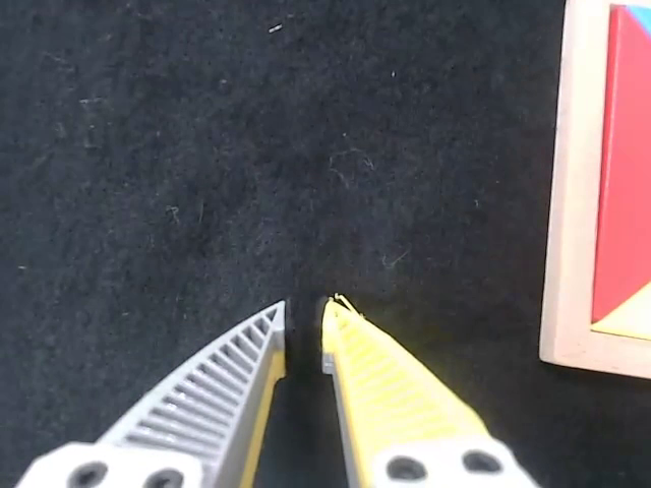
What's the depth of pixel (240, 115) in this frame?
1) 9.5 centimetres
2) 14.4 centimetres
2
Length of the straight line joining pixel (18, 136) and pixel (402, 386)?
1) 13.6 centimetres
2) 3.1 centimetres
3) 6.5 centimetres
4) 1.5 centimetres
1
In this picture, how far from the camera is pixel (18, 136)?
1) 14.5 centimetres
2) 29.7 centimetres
1
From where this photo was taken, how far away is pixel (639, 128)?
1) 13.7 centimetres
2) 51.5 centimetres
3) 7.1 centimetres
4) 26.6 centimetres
1
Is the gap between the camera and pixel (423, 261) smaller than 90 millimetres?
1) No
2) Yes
1
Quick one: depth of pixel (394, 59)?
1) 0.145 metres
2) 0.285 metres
1
